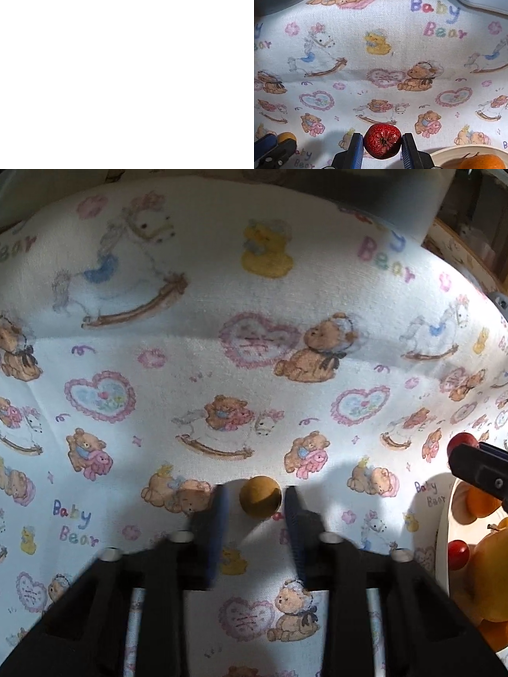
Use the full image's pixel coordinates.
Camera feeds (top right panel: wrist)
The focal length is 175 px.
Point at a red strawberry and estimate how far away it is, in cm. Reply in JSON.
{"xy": [382, 141], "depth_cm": 11.6}
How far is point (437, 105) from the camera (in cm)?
16.6
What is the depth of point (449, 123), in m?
0.183
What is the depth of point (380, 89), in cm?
14.4
